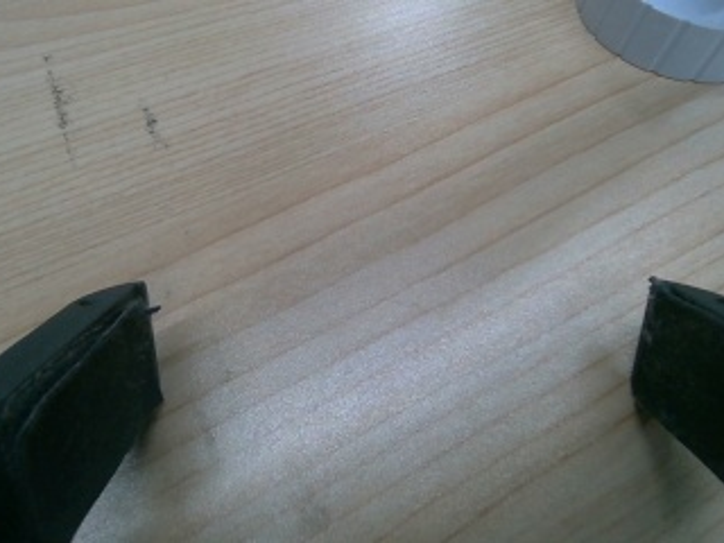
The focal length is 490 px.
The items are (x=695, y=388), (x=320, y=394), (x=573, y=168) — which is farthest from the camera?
(x=573, y=168)

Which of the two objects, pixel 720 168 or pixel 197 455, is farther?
pixel 720 168

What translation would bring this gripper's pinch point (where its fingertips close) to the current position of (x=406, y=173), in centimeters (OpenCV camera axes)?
(0.6, -3.2, 0.7)

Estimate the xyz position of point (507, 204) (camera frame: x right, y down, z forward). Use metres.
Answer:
(0.034, -0.016, 0.117)

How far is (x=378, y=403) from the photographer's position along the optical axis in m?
0.096

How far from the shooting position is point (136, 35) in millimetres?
141

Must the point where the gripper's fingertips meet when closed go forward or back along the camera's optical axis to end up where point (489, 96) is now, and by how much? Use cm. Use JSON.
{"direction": "forward", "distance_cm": 1.9}

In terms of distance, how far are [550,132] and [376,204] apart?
50 mm

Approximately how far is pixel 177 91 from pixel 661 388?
0.130 meters

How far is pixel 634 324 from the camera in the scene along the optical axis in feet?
0.343

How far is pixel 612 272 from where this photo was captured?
0.110 meters

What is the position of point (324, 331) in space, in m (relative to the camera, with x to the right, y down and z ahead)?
(-0.008, 0.012, 0.102)

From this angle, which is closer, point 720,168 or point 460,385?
point 460,385

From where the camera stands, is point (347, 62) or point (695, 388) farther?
point (347, 62)

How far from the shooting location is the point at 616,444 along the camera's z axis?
3.68 inches

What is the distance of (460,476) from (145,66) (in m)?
0.132

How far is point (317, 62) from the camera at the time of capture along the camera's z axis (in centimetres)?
13.8

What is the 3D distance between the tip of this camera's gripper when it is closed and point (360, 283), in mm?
10

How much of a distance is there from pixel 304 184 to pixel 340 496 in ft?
0.228

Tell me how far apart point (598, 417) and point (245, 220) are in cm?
8.5

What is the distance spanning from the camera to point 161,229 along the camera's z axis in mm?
112

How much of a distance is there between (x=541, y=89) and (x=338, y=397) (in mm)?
99

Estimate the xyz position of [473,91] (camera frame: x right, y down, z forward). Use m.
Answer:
(0.030, -0.049, 0.134)

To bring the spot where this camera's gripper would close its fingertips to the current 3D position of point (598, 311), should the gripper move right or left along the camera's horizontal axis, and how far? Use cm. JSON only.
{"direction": "right", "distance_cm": 4.5}

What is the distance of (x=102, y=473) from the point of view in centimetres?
7.0

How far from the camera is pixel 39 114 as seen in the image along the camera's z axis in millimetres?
127

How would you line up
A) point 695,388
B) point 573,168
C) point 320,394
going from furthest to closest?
point 573,168, point 320,394, point 695,388
